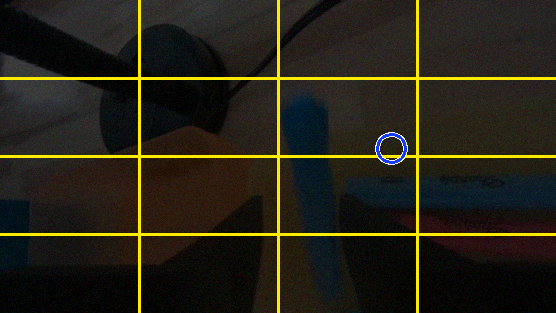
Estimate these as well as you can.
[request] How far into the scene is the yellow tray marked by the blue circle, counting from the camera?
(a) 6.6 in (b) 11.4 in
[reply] a
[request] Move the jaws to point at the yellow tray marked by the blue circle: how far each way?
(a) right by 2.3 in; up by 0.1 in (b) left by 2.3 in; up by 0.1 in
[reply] a
